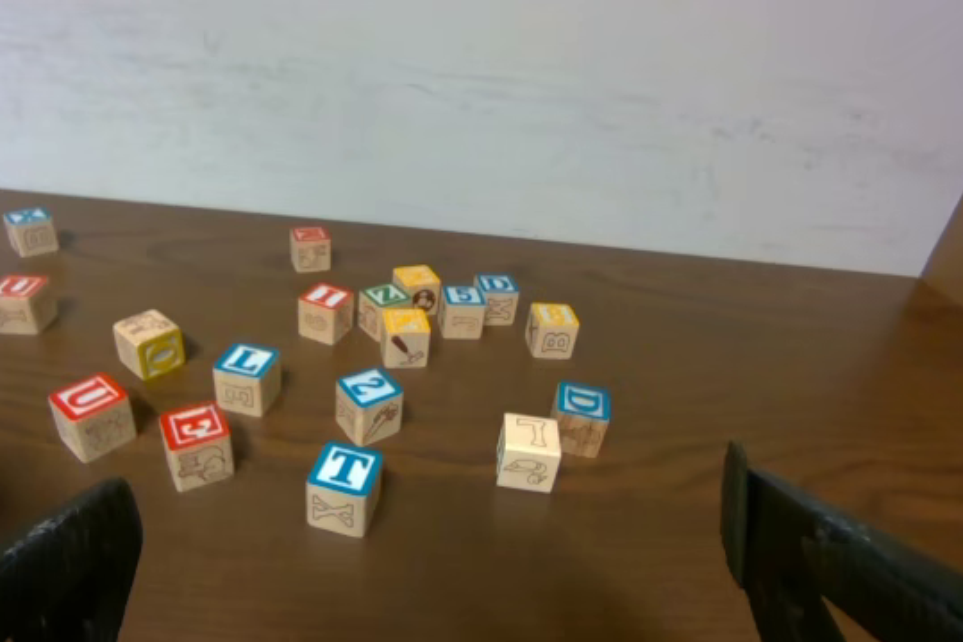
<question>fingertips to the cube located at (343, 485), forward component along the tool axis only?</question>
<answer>14.4 centimeters</answer>
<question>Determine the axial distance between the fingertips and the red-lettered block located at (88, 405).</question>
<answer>18.3 centimeters</answer>
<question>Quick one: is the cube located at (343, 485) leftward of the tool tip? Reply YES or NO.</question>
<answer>YES</answer>
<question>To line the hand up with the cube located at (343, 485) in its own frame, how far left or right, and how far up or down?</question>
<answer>Left by 4.0 centimeters, then down by 11.4 centimeters</answer>
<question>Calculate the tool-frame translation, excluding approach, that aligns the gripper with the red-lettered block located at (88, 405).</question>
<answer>Left by 17.9 centimeters, then down by 9.5 centimeters</answer>
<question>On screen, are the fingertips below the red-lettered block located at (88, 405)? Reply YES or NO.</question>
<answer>YES</answer>
